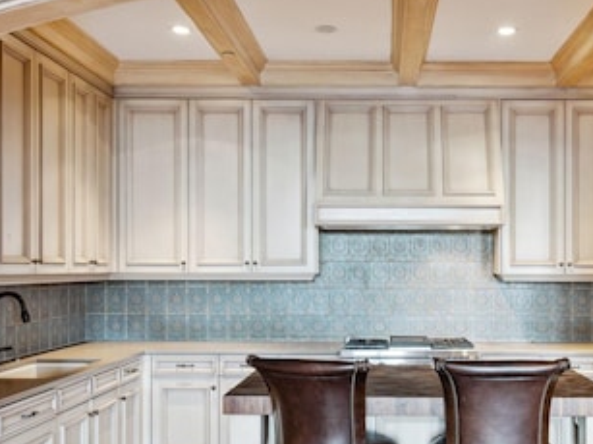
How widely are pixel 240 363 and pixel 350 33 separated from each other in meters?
2.14

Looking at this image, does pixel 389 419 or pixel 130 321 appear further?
pixel 130 321

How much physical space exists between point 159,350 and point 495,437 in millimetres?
2805

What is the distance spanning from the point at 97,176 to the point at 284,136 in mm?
1233

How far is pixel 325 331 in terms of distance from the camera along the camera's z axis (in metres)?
5.03

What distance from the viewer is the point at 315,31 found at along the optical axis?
4146 millimetres

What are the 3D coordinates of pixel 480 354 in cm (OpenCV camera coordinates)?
(116, 84, 432)

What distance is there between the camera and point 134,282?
524 cm

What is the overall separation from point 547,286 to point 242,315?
2196mm

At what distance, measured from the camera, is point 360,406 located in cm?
240

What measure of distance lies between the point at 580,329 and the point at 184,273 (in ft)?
9.15

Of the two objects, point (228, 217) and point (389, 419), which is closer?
point (389, 419)

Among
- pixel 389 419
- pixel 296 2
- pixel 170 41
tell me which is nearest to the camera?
pixel 389 419

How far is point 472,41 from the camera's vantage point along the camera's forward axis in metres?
4.20

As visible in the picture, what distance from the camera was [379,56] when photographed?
458cm

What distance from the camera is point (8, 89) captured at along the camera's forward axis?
3.70 m

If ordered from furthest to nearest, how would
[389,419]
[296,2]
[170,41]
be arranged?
[170,41], [296,2], [389,419]

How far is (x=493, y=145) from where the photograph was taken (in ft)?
15.3

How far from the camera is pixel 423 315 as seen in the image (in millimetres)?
4932

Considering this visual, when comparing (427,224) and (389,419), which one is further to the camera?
(427,224)

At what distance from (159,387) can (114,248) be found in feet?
3.33

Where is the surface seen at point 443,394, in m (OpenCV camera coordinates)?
(0.52, 0.62, 2.44)

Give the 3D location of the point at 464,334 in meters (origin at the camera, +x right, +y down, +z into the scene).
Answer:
(1.20, 0.81, 4.88)
